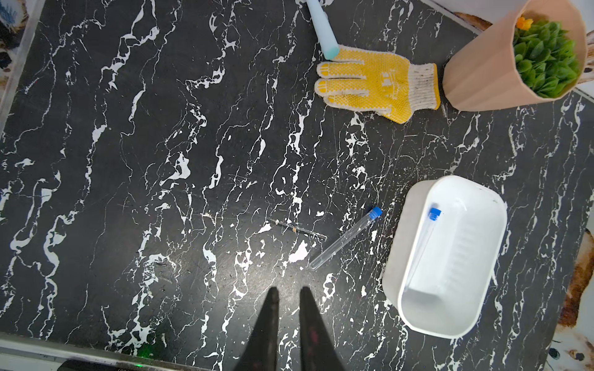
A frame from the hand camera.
Q: Is the width of the yellow glove @ (370, 80) above 7 centimeters? Yes or no?
A: Yes.
Q: real length of the white tub @ (438, 304) in cm?
A: About 24.6 centimeters.
Q: What is the Euclidean distance between the white tub @ (438, 304) and the plant pot @ (483, 85) in cm?
A: About 36.9 centimeters.
Q: Which of the two, the white tub @ (438, 304) or the plant pot @ (483, 85), is further from the camera?
A: The white tub.
